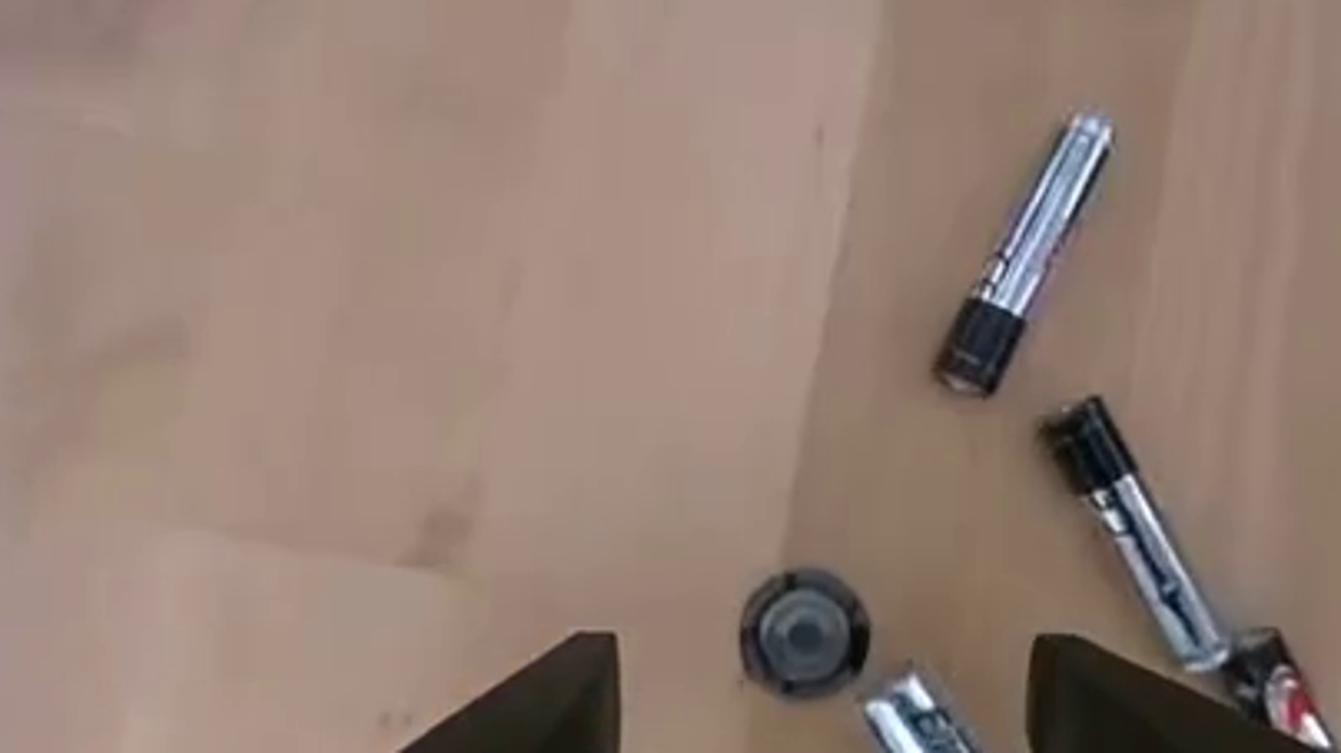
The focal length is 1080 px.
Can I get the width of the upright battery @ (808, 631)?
Edge to edge, the upright battery @ (808, 631) spans 1.8 cm.
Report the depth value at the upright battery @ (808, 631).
Looking through the camera, the upright battery @ (808, 631) is about 15.2 cm away.
